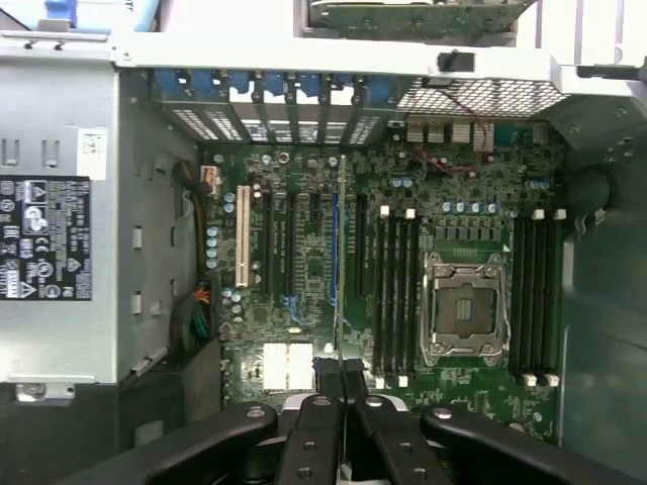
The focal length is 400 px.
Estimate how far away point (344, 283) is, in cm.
35.2
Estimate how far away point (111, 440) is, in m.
0.204
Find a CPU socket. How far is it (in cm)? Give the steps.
Location: (463, 318)
Endpoints: (465, 264), (465, 356)
Span in the image = 356 - 264 = 92 px
Real span ≈ 8.3 cm
Distance = focal length * real span / span in the image = 400 * 8.3 / 92 = 36.1 cm
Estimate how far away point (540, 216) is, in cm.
34.0
